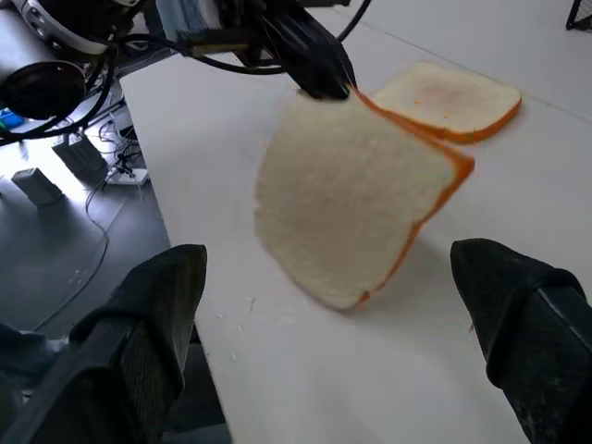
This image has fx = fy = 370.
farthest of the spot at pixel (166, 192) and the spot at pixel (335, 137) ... The spot at pixel (166, 192)
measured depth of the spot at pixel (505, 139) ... 13.3 in
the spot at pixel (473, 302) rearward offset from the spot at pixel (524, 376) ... 0.8 in
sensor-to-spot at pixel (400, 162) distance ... 7.6 in
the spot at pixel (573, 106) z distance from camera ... 13.8 in
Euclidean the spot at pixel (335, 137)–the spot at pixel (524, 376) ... 6.4 in
